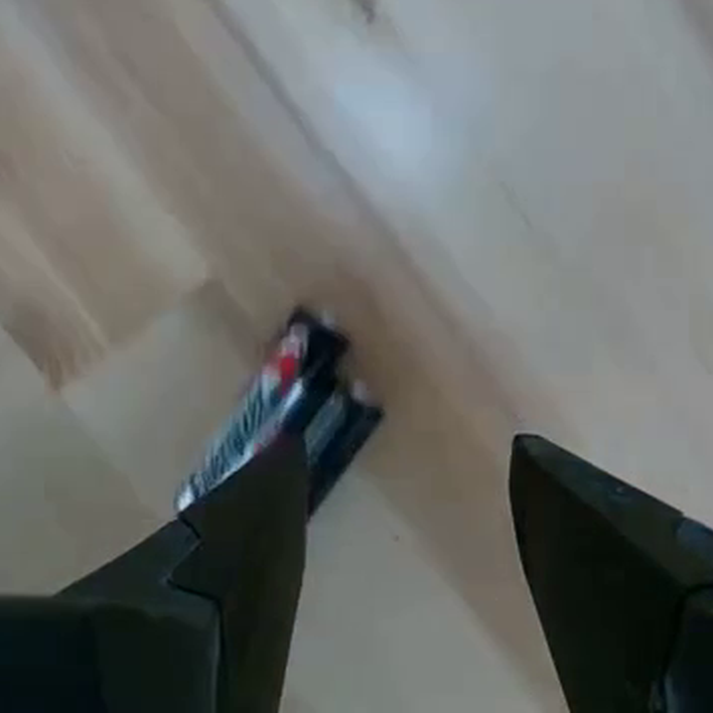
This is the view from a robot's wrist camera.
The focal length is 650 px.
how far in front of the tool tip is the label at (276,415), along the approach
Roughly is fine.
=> 0.02 meters
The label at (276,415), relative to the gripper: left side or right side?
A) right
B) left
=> B
